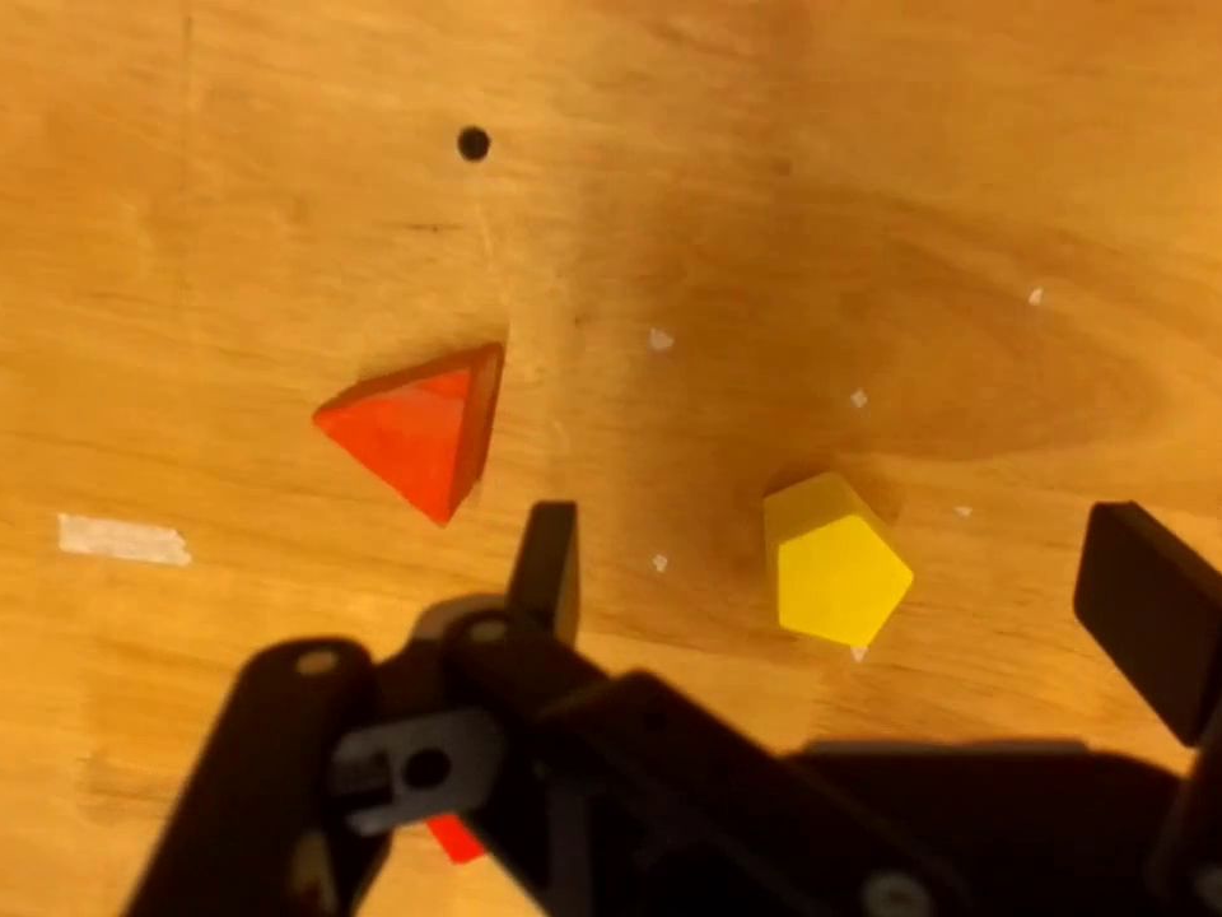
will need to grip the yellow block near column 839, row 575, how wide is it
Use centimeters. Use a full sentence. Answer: The yellow block near column 839, row 575 is roughly 3.7 centimeters across.
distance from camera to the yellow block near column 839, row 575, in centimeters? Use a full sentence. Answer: Relative to the camera, the yellow block near column 839, row 575 sits at a depth of 28.1 centimeters.
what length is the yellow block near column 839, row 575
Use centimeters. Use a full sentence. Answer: At full length, the yellow block near column 839, row 575 measures close to 5.4 centimeters.
